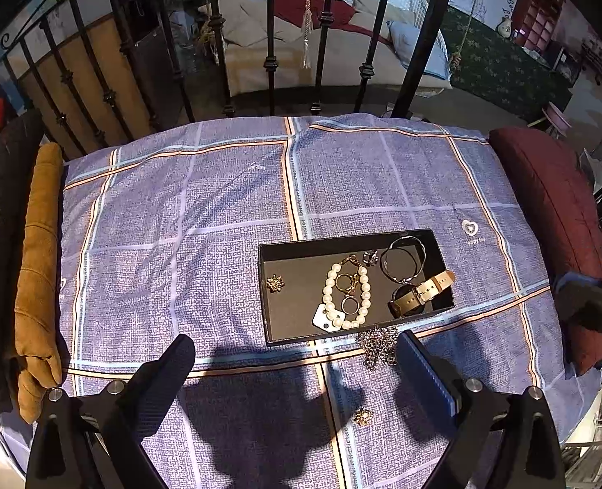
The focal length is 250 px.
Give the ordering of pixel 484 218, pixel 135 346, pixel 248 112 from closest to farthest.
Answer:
pixel 135 346
pixel 484 218
pixel 248 112

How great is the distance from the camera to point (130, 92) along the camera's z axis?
45.9cm

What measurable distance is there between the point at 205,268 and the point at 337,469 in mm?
254

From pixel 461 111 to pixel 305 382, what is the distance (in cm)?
192.9

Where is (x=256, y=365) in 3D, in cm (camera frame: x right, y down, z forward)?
(-4.2, 11.6, 22.0)

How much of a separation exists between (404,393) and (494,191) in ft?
1.199

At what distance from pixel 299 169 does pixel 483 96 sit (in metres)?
2.379

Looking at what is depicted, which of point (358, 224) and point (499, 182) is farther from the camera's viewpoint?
point (499, 182)

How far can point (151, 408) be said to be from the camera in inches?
2.47

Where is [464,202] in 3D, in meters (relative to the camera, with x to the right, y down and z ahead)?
(0.253, -0.070, 0.328)

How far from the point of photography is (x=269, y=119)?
39.6cm

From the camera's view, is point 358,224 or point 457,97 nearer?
point 358,224

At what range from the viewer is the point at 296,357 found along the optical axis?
230 millimetres

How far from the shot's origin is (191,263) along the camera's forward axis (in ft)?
0.867

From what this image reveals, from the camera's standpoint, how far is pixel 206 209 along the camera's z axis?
0.292 meters

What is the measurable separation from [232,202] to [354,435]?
0.295 metres

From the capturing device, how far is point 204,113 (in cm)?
111.7

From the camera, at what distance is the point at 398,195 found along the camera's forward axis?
32.8 centimetres

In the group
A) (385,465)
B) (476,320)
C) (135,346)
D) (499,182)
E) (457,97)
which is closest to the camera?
(385,465)

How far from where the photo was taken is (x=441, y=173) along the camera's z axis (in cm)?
35.1

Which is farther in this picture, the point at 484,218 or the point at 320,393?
the point at 484,218

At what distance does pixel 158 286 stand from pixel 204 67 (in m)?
1.773

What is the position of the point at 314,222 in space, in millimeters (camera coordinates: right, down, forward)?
(16, -26, 302)
